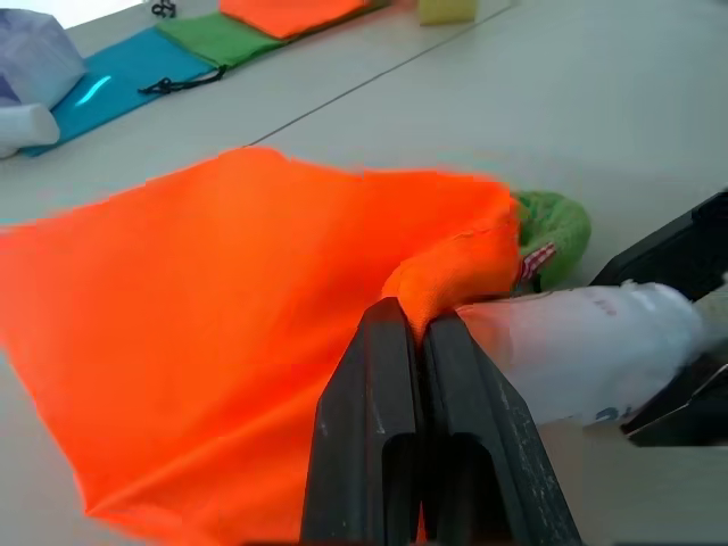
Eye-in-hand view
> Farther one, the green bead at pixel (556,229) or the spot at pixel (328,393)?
It's the green bead at pixel (556,229).
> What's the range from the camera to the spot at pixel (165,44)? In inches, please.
I'd estimate 16.5 in.
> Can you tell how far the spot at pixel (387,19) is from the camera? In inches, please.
Estimated at 15.8 in.
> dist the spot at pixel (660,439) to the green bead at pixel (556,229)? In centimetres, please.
8.8 cm
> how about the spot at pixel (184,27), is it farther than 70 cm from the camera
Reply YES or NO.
NO
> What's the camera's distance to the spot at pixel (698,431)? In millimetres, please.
Maybe 110 mm.
